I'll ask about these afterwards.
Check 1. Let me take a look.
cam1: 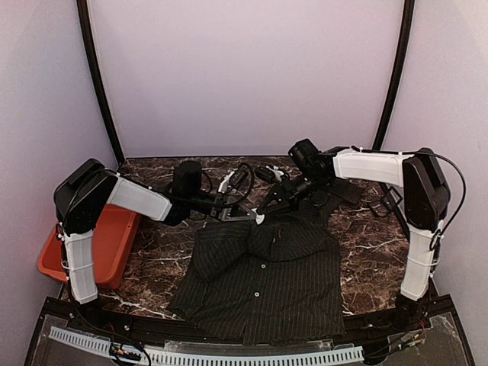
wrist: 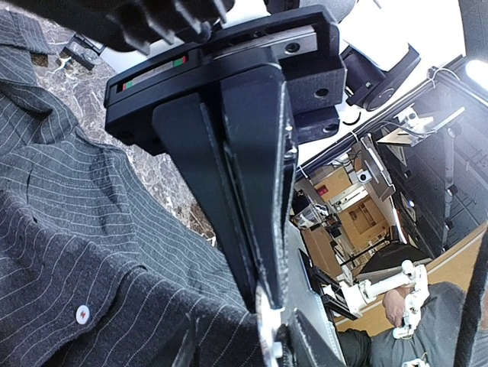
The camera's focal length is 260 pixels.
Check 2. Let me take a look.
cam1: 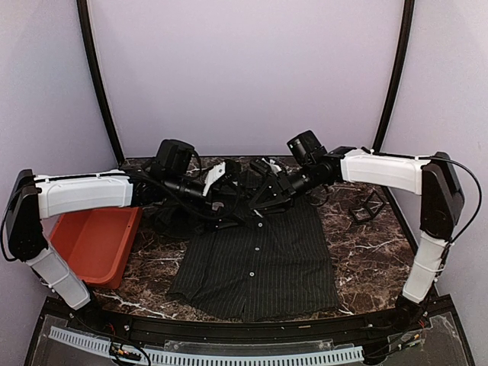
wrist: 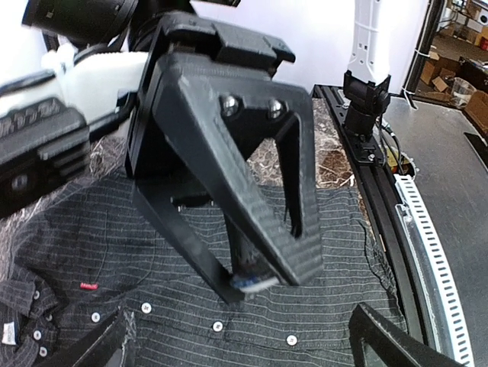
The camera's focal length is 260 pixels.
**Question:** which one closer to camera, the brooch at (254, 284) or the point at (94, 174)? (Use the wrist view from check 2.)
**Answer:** brooch at (254, 284)

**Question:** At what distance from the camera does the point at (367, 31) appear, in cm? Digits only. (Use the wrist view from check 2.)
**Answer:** 31.6

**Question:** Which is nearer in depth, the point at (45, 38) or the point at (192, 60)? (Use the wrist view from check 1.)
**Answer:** point at (192, 60)

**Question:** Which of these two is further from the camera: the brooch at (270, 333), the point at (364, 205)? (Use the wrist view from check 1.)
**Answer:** point at (364, 205)

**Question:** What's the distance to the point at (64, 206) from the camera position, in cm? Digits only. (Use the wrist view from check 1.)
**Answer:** 22.2

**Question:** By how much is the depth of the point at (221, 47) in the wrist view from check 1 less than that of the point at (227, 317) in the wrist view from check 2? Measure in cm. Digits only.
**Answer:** 17.8

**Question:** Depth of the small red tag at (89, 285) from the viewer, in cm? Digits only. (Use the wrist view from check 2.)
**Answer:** 28.7

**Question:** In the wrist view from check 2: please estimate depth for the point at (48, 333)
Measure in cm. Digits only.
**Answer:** 22.6

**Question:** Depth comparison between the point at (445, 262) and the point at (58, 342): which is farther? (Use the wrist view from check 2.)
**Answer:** point at (445, 262)

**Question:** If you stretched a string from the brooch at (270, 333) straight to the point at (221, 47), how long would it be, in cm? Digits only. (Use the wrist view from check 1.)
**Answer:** 10.4

